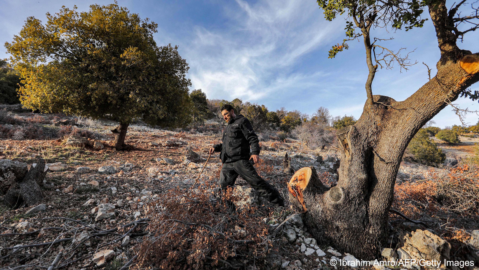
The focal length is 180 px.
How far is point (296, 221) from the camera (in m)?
2.734
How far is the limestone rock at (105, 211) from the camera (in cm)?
285.7
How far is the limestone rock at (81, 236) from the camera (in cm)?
231.6
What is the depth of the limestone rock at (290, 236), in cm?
253.9
